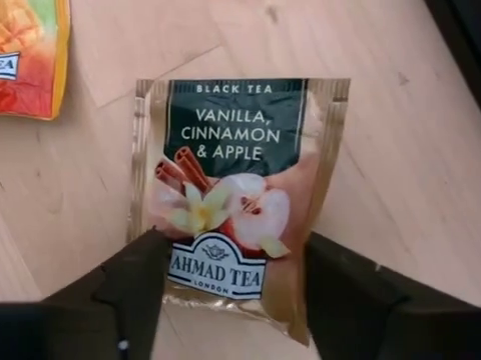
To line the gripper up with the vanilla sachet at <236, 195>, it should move 0.1 cm to the right and 2.2 cm up.
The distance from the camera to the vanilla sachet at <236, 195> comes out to 8.7 cm.
